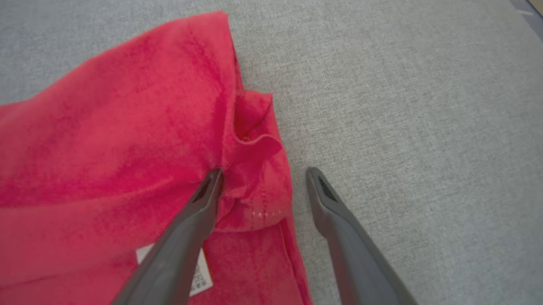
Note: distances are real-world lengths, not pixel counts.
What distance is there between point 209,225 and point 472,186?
0.137 meters

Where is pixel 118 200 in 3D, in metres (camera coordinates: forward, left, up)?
(0.095, 0.072, -0.015)

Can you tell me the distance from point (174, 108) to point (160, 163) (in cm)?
2.7

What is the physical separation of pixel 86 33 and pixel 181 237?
0.148 metres

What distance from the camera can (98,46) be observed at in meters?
0.120

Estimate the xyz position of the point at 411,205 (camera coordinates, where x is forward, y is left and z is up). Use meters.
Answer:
(0.105, -0.072, -0.020)

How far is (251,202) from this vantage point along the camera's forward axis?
9.4 centimetres

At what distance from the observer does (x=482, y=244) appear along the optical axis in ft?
0.339

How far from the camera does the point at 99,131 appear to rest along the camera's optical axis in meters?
0.095

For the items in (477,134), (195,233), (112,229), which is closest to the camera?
(195,233)

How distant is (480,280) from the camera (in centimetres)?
10.0

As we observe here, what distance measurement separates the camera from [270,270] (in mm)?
94

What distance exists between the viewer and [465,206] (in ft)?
0.349

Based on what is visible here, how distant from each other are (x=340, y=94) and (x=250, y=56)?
0.056 metres

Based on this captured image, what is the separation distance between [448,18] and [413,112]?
86 mm

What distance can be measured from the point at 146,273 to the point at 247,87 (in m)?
0.097

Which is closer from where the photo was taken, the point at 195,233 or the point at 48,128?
the point at 195,233

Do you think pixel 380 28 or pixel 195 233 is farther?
pixel 380 28

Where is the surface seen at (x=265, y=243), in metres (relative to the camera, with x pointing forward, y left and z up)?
(0.097, 0.003, -0.036)

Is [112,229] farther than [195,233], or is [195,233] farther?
[112,229]

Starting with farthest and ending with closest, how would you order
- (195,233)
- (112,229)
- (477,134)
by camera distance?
(477,134) > (112,229) > (195,233)

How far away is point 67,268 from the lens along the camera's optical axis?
92 mm

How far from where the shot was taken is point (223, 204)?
0.318ft
